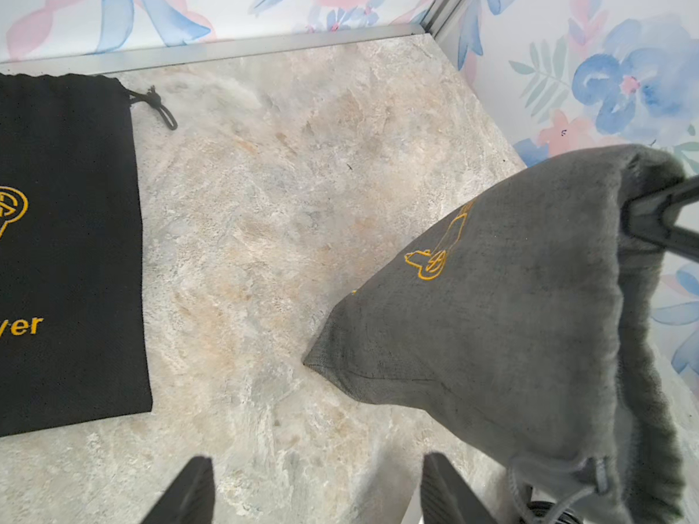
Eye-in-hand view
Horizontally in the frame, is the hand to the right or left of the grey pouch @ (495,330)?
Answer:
left
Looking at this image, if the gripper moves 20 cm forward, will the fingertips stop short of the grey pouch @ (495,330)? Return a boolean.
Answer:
false
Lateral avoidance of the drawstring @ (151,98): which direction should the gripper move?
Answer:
right
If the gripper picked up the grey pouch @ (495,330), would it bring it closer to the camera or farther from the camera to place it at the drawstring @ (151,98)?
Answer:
farther
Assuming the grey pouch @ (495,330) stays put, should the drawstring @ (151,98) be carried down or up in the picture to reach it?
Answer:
down
